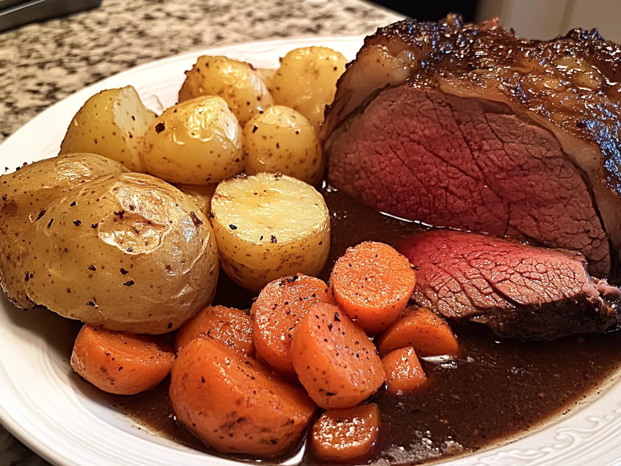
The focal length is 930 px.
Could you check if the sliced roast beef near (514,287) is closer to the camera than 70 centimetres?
Yes.
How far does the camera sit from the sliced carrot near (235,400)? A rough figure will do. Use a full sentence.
As far as I can tell, the sliced carrot near (235,400) is 27 centimetres from the camera.
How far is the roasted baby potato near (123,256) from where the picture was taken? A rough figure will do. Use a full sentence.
The camera is separated from the roasted baby potato near (123,256) by 28 centimetres.
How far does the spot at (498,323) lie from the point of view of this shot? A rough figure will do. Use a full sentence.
The distance between the lens and the spot at (498,323) is 32 centimetres.
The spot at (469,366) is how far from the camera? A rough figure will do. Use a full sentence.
Seen from the camera, the spot at (469,366) lies at a depth of 31 centimetres.
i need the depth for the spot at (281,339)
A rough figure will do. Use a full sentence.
From the viewpoint of this photo, the spot at (281,339) is 29 centimetres away.
